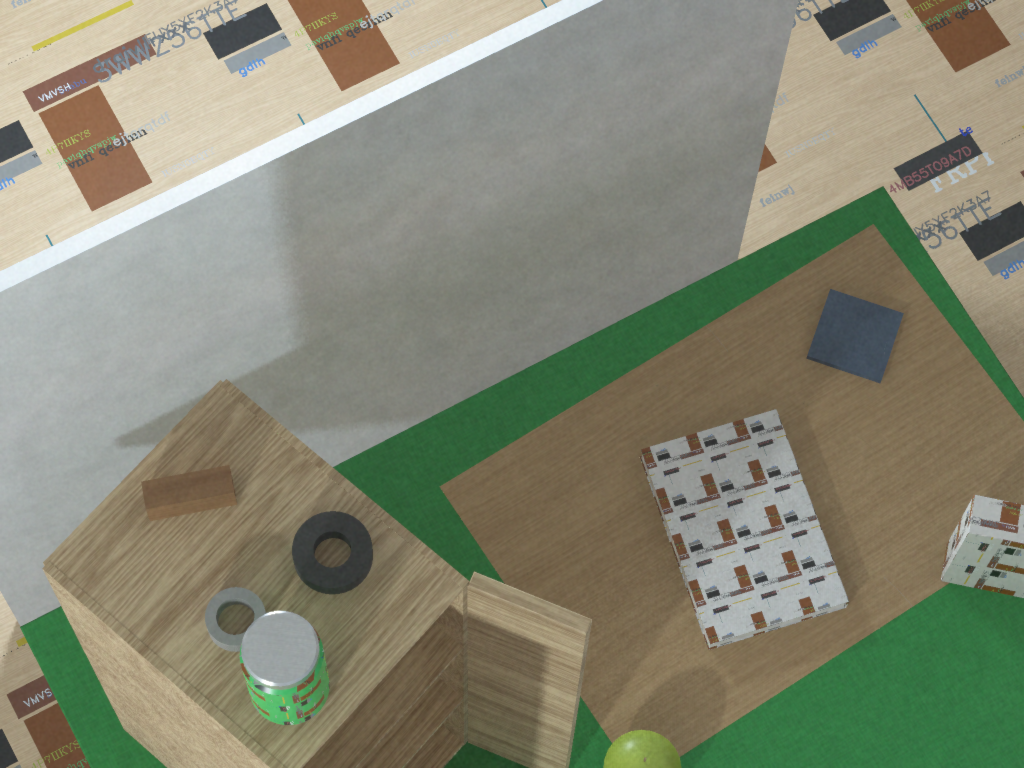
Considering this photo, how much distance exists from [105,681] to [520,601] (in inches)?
20.49

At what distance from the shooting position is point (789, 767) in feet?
9.09

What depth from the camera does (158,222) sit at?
2.67m

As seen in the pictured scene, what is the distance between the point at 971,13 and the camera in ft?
12.73

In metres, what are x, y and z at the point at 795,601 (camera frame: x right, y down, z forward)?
(0.301, 0.231, 2.812)

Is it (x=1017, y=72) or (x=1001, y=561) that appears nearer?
(x=1001, y=561)

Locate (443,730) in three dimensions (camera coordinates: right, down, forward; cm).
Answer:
(-7.2, 36.3, 277.2)

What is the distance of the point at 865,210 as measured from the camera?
9.857ft

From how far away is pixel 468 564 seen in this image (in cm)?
284.6

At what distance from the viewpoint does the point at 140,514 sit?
226.1cm

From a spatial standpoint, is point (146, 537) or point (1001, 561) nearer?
point (146, 537)

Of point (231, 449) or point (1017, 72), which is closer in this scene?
point (231, 449)

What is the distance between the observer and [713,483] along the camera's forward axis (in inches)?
112.52

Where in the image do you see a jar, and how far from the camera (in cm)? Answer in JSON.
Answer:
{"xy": [284, 668], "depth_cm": 208.6}

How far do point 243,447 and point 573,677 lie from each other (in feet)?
1.20

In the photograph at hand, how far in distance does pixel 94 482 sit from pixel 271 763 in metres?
1.07

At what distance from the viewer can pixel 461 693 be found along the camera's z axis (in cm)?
258.0

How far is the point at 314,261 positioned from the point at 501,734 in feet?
1.97
